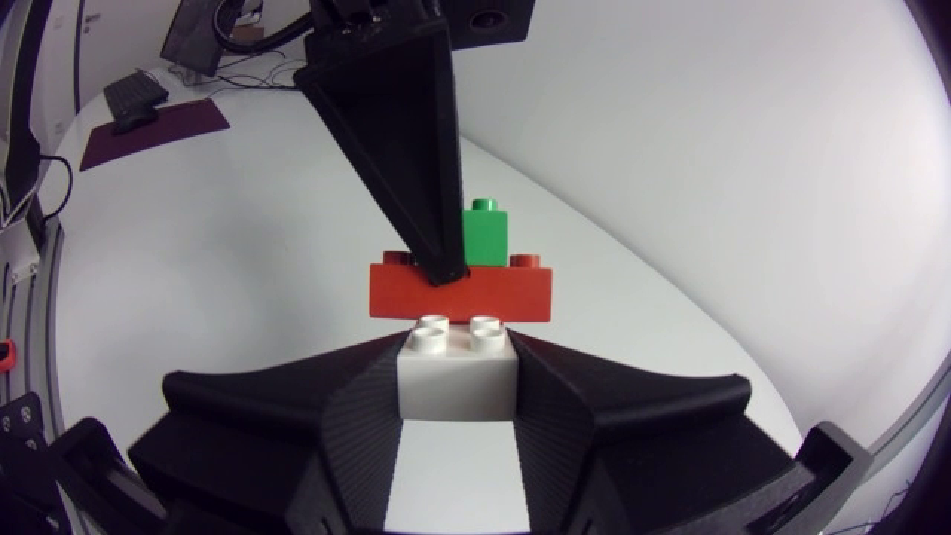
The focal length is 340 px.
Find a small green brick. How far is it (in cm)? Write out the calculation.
Pixel: (483, 220)
Endpoints: (485, 199), (485, 265)
Apparent span = 265 - 199 = 66 px
True span ≈ 2.2 cm
Distance from the camera = focal length × true span / apparent span = 340 × 2.2 / 66 = 11.3 cm
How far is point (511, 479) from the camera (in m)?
0.232
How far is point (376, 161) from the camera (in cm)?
9.9
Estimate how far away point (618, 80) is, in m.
0.557
